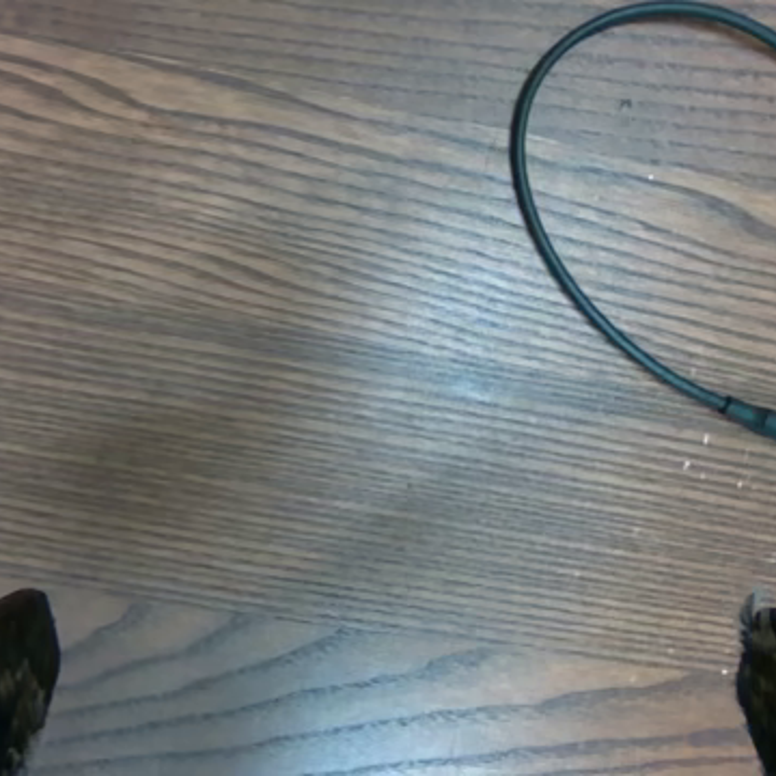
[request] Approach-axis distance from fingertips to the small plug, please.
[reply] 12.9 centimetres
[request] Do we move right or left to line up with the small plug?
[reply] Right
